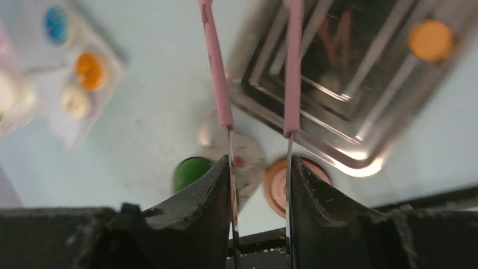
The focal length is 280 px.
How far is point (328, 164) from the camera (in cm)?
40.8
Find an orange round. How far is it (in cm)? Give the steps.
Position in the image: (89, 65)
Endpoints: (84, 53), (95, 90)
Apparent span = √((95 − 84)² + (90 − 53)²) = 39 px
Physical span ≈ 6.5 cm
Depth = focal length × physical span / apparent span = 280 × 6.5 / 39 = 46.7 cm
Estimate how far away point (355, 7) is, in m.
0.34
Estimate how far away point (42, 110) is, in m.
0.39
